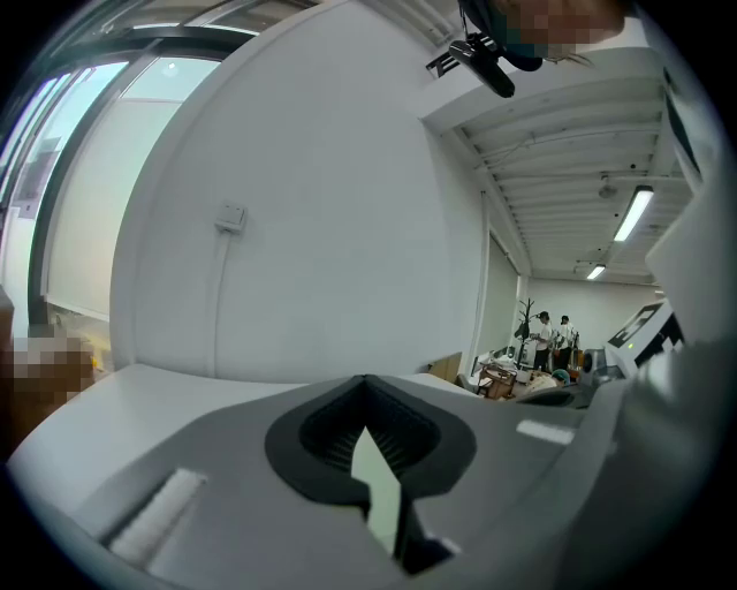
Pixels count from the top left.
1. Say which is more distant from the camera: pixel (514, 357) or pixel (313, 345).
pixel (514, 357)
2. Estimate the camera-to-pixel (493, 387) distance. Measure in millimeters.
approximately 1578 millimetres
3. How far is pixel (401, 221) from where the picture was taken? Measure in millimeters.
approximately 837 millimetres
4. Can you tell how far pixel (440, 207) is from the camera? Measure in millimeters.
approximately 1050 millimetres
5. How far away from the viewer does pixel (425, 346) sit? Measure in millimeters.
approximately 1004 millimetres
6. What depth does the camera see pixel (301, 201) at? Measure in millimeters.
approximately 558 millimetres
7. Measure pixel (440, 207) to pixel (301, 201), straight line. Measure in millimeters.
approximately 915 millimetres
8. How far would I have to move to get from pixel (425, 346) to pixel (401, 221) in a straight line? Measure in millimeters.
approximately 740 millimetres
